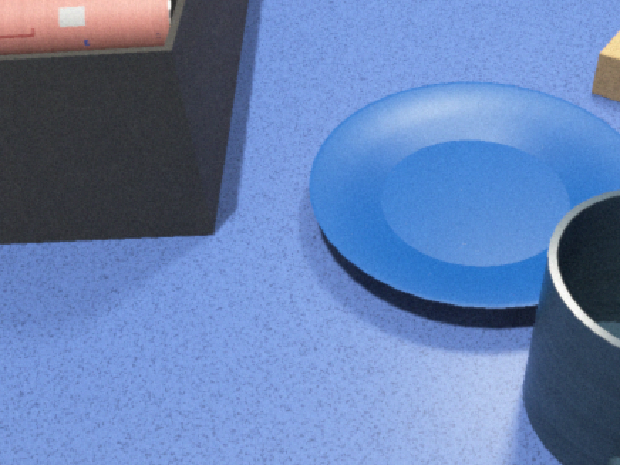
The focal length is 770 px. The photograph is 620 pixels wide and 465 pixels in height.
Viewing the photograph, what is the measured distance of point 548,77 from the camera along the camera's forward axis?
1.682ft

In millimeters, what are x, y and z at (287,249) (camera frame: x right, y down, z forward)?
(-12, 9, 418)

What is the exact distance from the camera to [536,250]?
398 millimetres

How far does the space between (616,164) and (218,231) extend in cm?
22.4

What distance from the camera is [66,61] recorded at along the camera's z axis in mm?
351

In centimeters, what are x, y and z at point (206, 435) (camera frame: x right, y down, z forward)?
(-4.5, 8.9, 34.3)

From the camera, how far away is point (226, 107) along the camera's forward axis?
49.1cm

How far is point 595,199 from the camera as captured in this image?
11.99 inches

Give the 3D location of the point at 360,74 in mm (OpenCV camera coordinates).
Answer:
(35, -110, 532)

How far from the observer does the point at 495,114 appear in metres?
0.469

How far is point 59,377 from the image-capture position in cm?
37.1

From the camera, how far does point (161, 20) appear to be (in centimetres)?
52.1

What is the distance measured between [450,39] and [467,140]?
12.4cm

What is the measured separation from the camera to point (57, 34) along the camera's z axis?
1.732 feet
